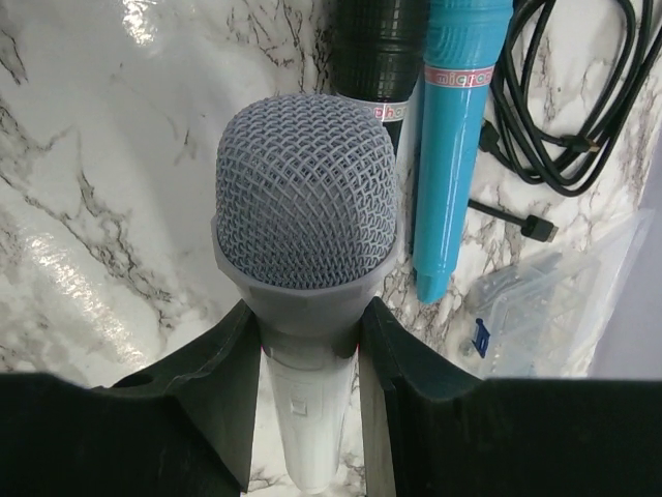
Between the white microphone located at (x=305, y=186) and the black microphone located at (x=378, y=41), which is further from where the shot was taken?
the black microphone
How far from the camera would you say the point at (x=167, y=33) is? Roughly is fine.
172 mm
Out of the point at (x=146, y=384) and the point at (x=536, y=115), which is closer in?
the point at (x=146, y=384)
